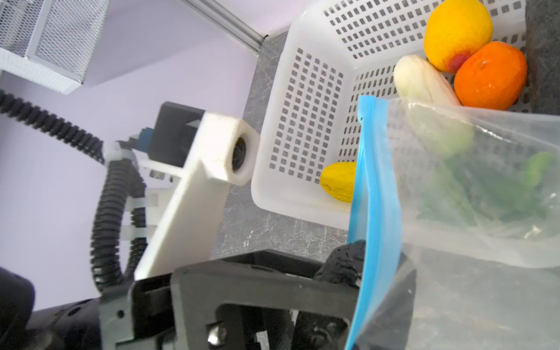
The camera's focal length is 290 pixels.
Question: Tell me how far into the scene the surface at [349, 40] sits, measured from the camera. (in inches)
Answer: 15.9 in

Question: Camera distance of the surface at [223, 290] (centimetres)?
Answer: 11.3 cm

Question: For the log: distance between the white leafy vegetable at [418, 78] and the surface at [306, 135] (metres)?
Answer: 0.175 m

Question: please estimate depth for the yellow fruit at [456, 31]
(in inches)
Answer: 10.0 in

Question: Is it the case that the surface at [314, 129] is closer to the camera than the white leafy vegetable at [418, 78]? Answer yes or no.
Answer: no

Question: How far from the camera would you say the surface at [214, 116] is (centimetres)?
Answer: 16.1 cm

